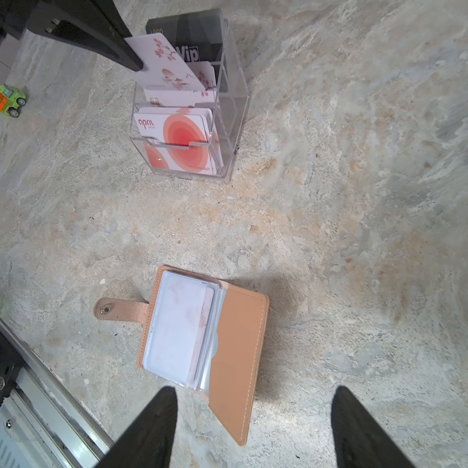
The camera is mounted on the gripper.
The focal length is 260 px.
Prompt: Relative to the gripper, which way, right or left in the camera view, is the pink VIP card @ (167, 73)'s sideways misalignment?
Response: Left.

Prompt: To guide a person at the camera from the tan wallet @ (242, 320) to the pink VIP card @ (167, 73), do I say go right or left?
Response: Left.

